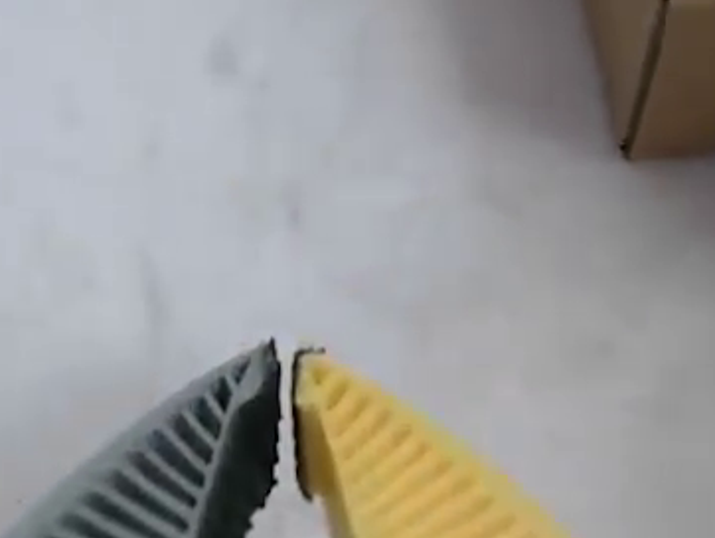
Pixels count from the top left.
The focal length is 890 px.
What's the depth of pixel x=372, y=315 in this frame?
18.9 cm

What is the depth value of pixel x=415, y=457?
11.0 cm

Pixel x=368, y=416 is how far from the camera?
11.7 cm

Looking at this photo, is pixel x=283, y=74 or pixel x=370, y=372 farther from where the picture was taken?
pixel x=283, y=74

